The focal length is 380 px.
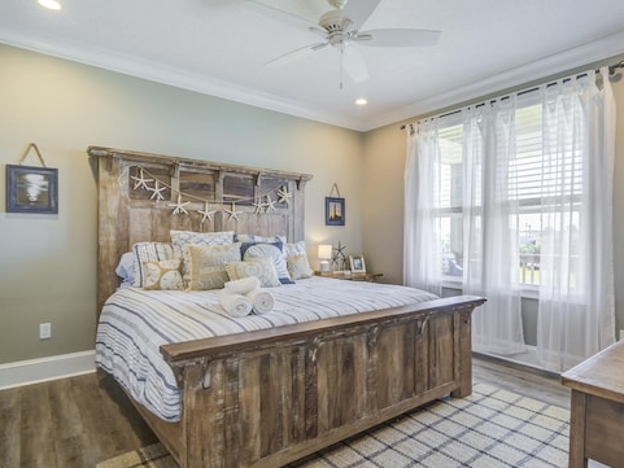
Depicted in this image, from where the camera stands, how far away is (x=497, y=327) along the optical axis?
357cm

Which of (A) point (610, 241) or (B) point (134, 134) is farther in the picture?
(B) point (134, 134)

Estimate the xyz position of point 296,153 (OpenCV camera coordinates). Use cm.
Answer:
(-17, -98, 468)

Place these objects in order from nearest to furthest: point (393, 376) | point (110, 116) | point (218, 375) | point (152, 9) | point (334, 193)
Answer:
1. point (218, 375)
2. point (393, 376)
3. point (152, 9)
4. point (110, 116)
5. point (334, 193)

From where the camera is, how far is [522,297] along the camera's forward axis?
344cm

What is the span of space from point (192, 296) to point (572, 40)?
11.8 ft

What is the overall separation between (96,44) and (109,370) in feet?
8.64

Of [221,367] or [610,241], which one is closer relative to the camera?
[221,367]

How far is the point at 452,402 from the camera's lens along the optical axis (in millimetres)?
2646

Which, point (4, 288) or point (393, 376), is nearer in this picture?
point (393, 376)

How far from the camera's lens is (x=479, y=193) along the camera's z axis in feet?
12.4

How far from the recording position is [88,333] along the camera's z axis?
346cm

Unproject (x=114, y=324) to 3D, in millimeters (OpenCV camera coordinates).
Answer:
(-1332, 621, 2682)

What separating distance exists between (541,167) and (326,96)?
2389 mm

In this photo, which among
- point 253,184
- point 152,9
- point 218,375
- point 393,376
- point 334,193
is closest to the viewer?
point 218,375

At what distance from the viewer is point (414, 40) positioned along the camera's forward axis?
2432mm

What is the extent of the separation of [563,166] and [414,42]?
1.77 m

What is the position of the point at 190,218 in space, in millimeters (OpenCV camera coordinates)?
(-1191, -152, 3856)

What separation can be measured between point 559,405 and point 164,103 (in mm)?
4233

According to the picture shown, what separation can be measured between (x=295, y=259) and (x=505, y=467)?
2.44m

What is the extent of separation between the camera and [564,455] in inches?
76.4

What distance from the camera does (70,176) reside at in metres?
3.39

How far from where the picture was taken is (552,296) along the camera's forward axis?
10.2 ft
